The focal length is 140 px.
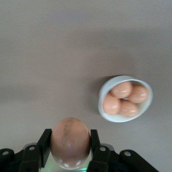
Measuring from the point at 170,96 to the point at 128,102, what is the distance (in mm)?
148

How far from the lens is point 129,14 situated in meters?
0.27

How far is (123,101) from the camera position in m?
0.31

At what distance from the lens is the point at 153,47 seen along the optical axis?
1.001 ft

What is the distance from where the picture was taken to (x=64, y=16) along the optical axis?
9.86 inches

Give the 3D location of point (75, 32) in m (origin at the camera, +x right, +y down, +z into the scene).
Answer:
(-0.021, -0.103, 0.267)

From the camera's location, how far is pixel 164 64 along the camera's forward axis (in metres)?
0.33

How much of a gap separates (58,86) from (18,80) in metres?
0.09

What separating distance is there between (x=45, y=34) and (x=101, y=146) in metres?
0.23

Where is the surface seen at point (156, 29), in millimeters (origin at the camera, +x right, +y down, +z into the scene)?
(143, -115, 287)

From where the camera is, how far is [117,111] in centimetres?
30.4

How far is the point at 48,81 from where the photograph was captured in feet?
1.01

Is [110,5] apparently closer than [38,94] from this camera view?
Yes

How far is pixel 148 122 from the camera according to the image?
0.42 meters

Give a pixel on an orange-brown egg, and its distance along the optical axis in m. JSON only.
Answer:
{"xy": [69, 141], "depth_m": 0.134}

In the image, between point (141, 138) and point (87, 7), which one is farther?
point (141, 138)

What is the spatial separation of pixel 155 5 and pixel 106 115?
0.24 m

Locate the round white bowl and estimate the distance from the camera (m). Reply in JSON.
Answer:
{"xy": [103, 94], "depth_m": 0.293}

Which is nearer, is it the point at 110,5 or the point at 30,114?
the point at 110,5
